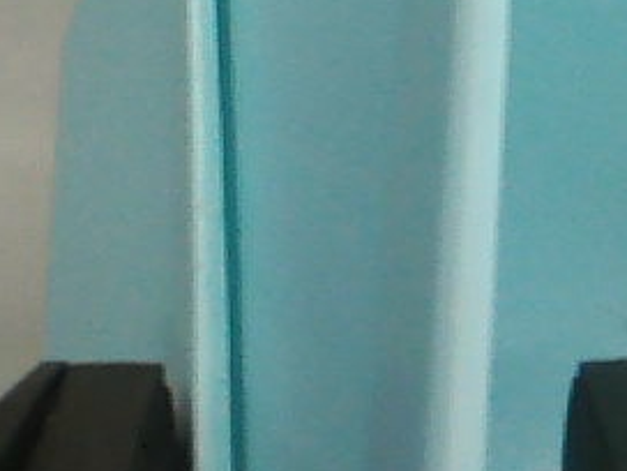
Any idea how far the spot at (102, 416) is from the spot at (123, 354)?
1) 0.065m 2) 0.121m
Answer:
1) 0.065m
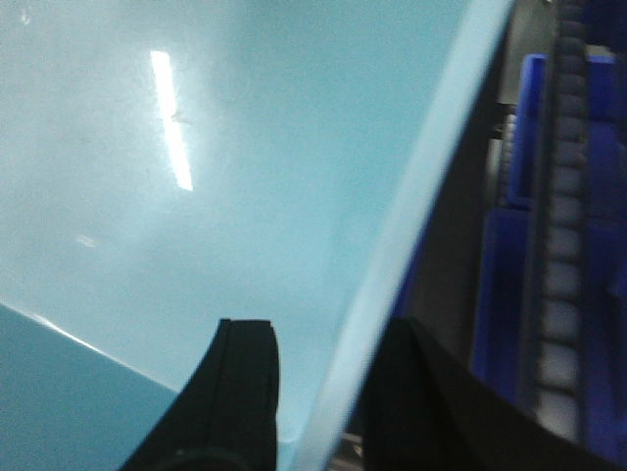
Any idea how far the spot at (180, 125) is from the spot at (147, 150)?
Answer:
0.018m
